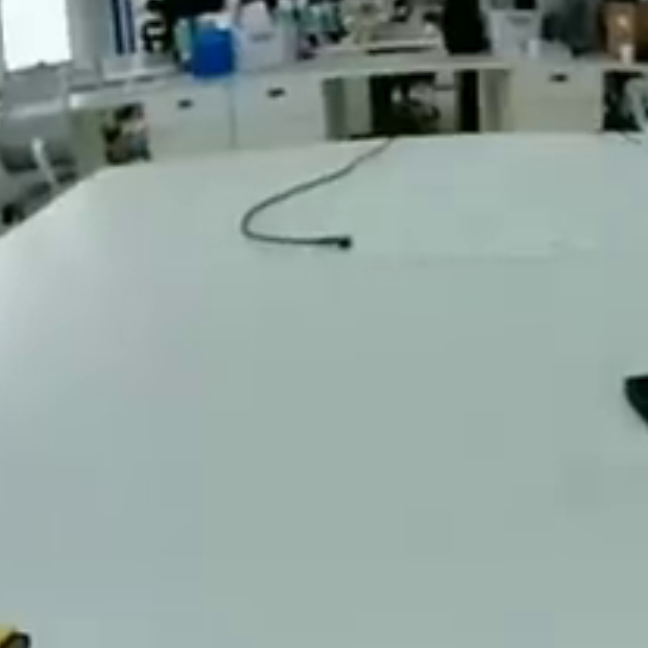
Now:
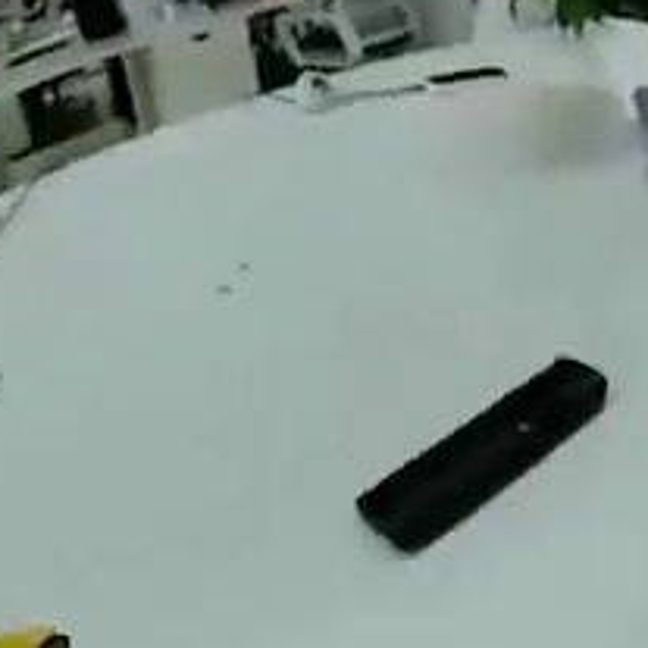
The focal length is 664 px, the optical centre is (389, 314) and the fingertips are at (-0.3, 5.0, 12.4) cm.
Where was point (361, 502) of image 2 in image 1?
[630, 381]
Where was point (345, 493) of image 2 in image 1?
[616, 375]
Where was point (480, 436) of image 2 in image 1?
out of view
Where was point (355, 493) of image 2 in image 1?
[626, 375]
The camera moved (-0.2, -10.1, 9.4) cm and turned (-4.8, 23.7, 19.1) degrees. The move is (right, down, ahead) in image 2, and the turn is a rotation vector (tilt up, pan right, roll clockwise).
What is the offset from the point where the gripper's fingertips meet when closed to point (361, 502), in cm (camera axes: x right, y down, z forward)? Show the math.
In image 1: (630, 381)
Lens distortion: small
Without the rotation = (630, 381) rotated by (4.8, -23.7, -19.1) degrees = (349, 290)
Shift in y = 290 - 502 = -212 px
Pixels from centre = 290 - 314 = -24 px
Depth = (focal length * move down - pixels from centre * move ahead) / shift = (664 * (-10.1) - (-24) * 9.4) / (-212) = (-6706.4 - (-225.6)) / (-212) = -6480.8 / (-212) = 30.6 cm
Right of the camera: about -1.3 cm
Down from the camera: about 8.9 cm
Offset = (right, down, depth) - fingertips = (-1.3, 8.9, 30.6) - (-0.3, 5.0, 12.4) = (-1.0, 3.9, 18.2) cm
Between the fingers? no
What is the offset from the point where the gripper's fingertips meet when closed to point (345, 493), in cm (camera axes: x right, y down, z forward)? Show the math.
In image 1: (616, 375)
Lens distortion: small
Without the rotation = (616, 375) rotated by (4.8, -23.7, -19.1) degrees = (335, 289)
Shift in y = 289 - 493 = -204 px
Pixels from centre = 289 - 314 = -25 px
Depth = (focal length * move down - pixels from centre * move ahead) / shift = (664 * (-10.1) - (-25) * 9.4) / (-204) = (-6706.4 - (-235)) / (-204) = -6471.4 / (-204) = 31.7 cm
Right of the camera: about -2.1 cm
Down from the camera: about 8.8 cm
Offset = (right, down, depth) - fingertips = (-2.1, 8.8, 31.7) - (-0.3, 5.0, 12.4) = (-1.8, 3.8, 19.3) cm
Between the fingers? no
